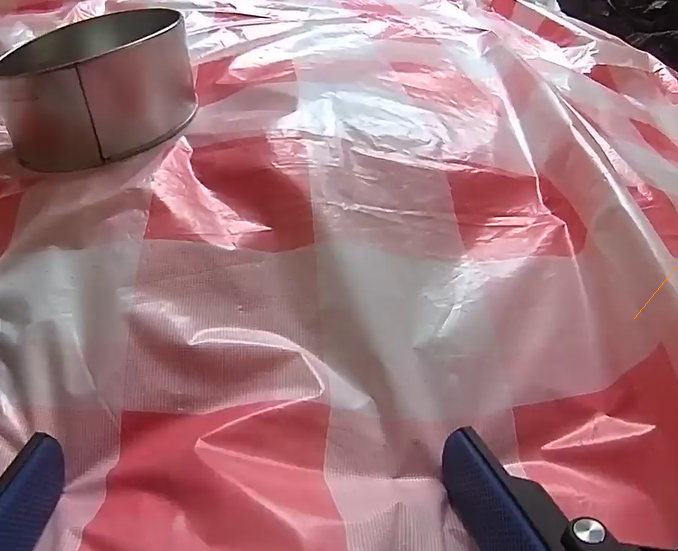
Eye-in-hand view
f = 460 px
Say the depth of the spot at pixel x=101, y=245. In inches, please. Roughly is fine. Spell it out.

five inches

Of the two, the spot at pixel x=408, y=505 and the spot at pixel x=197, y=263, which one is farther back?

the spot at pixel x=197, y=263

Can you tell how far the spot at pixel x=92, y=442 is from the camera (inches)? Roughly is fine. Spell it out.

four inches

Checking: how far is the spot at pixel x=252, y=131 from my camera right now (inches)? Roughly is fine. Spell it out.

seven inches

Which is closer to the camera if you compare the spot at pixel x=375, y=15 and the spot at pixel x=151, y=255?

the spot at pixel x=151, y=255

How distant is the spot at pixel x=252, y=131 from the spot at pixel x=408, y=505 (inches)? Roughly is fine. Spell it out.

six inches

